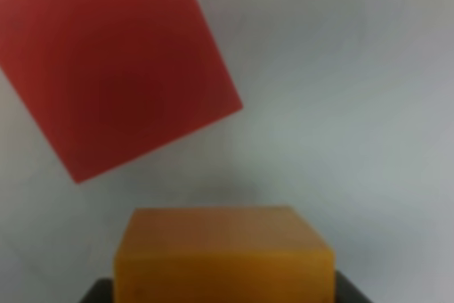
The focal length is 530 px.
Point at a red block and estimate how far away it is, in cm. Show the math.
Pixel: (101, 72)
Opposite edges: (20, 96), (202, 12)
Size in the image = sqrt((202 - 20)**2 + (96 - 12)**2) = 200 px
Actual size ~ 4.0 cm
Distance = focal length * actual size / size in the image = 530 * 4.0 / 200 = 10.6 cm
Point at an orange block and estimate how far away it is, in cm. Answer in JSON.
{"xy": [222, 286], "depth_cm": 10.1}
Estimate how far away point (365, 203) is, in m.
0.176
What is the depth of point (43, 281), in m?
0.175
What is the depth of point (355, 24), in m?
0.150
